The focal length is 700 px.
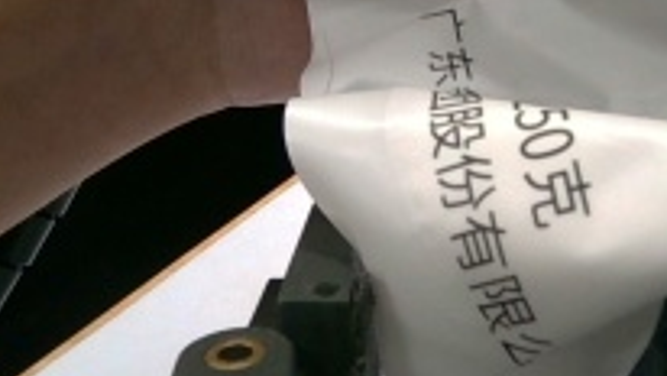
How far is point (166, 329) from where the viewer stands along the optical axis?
0.395 metres

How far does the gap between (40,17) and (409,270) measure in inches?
3.16

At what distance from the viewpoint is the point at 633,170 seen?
69 millimetres

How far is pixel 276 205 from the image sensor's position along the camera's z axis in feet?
1.618

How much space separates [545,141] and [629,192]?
10 mm

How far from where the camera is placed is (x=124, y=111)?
13.8cm

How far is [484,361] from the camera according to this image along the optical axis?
8.0 cm

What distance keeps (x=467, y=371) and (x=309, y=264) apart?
0.023 metres

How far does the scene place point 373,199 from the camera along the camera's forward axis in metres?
0.079

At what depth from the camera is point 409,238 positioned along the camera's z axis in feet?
0.253

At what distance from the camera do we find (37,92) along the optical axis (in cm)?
12.9

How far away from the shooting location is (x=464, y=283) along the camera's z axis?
0.249ft

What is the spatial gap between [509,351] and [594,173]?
23 millimetres

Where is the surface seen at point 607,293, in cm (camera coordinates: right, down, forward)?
(2.9, 1.1, 7.1)

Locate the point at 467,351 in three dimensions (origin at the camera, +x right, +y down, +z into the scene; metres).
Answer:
(0.016, 0.019, 0.079)

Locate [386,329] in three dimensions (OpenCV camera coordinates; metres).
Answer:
(0.007, 0.017, 0.083)

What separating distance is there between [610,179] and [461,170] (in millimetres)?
15
